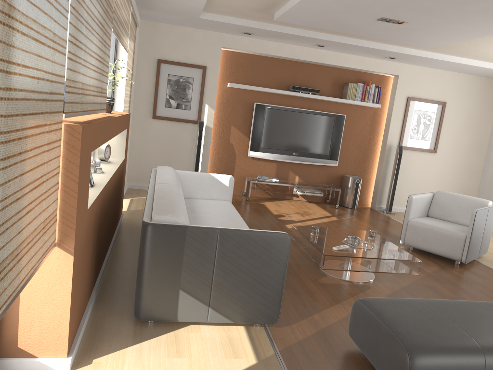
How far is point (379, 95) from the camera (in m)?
7.272
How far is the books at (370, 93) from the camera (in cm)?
724.9
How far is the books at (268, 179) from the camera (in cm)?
702.9
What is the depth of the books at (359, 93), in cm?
721.3
